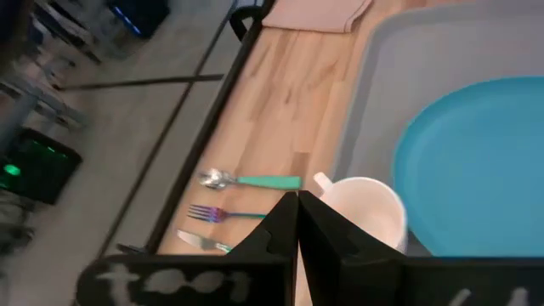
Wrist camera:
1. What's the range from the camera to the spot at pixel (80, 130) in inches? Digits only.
110
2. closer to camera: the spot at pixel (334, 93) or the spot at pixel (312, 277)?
spot at pixel (312, 277)
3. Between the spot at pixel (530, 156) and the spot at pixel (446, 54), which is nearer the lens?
spot at pixel (530, 156)
